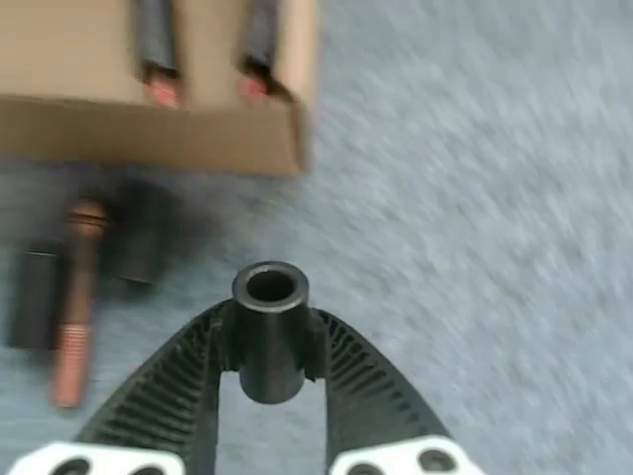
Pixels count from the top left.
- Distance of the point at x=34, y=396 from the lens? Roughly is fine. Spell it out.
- one hundred seventy-three millimetres
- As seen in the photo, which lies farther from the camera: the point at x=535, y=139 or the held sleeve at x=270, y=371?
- the point at x=535, y=139
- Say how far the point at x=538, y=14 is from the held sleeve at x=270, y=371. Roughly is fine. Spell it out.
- one hundred ninety-one millimetres
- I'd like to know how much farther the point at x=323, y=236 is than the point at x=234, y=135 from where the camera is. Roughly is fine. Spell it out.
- thirty-nine millimetres
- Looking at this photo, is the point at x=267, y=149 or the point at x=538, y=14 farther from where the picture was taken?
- the point at x=538, y=14
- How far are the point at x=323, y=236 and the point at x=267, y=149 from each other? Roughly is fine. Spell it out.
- forty-six millimetres
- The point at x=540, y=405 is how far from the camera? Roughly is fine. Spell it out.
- one hundred sixty-nine millimetres
